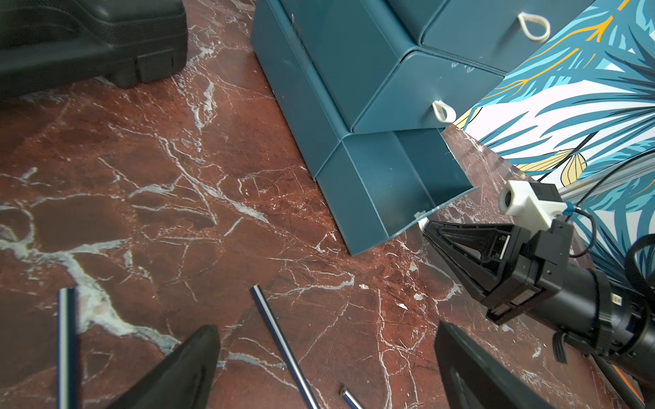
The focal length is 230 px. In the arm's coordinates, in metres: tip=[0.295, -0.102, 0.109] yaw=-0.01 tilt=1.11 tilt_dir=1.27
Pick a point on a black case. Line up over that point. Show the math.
Black case: at (67, 41)
Going straight down, the gripper lands at: (259, 343)
Error right in the image ~ -0.167 m
Error up in the image ~ 0.158 m
Image right, in the arm's axes = (cos(yaw), sin(yaw)) = (cos(-0.01), sin(-0.01)) = (1.000, -0.010)
Image up, in the arm's axes = (-sin(yaw), cos(yaw)) = (0.010, 1.000)
Move = error right * image right + error up * image up = -0.167 * (1.000, -0.010) + 0.158 * (0.010, 1.000) = (-0.165, 0.160) m
Goal = tip + move = (0.295, -0.102) + (-0.165, 0.160) = (0.130, 0.058) m
Distance to move = sqrt((-0.165)**2 + 0.160**2) = 0.230 m
Lined up before moving (within 0.02 m)? 0.230 >= 0.02, so no
